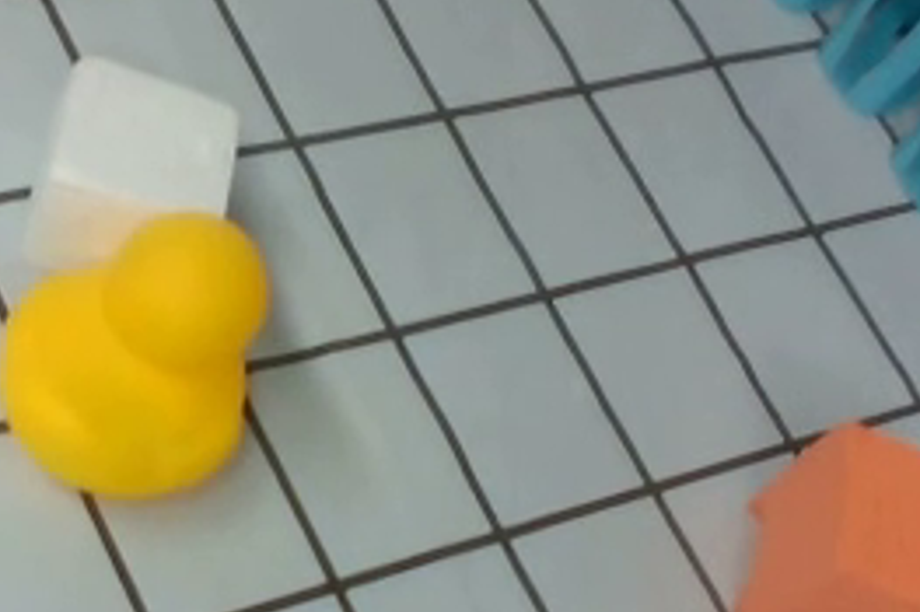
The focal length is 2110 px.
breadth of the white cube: 3.5 centimeters
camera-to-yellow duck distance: 38.1 centimeters
